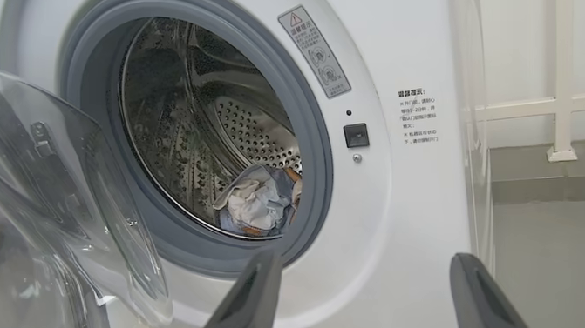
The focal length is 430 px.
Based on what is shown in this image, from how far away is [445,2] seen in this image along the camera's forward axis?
30.1cm

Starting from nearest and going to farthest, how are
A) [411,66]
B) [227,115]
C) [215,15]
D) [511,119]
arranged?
[411,66] → [215,15] → [227,115] → [511,119]

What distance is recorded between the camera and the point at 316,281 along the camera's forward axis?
0.469 meters

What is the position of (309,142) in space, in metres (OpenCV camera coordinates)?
(0.017, -0.020, 0.401)

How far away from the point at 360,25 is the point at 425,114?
86mm

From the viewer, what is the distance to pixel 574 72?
957 mm

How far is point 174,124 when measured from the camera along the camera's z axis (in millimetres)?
757

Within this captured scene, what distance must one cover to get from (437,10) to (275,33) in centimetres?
13.9

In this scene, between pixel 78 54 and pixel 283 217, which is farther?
pixel 283 217

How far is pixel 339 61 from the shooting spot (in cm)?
36.4

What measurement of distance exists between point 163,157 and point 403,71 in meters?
0.488

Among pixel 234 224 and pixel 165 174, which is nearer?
pixel 234 224

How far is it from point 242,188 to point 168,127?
22.0cm

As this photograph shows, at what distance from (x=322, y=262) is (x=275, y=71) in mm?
207

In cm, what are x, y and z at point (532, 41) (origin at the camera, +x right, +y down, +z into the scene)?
(57.4, -29.8, 97.0)

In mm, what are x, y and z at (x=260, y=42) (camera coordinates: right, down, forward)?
(-26, -105, 383)

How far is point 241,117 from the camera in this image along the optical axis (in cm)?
79.3

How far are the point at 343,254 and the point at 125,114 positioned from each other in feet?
1.086

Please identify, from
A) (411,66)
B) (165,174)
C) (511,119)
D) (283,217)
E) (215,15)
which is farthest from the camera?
(511,119)

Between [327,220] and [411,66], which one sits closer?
[411,66]

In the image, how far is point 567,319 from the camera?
0.650 metres

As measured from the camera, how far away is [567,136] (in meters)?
0.985

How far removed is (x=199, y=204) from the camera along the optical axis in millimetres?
641
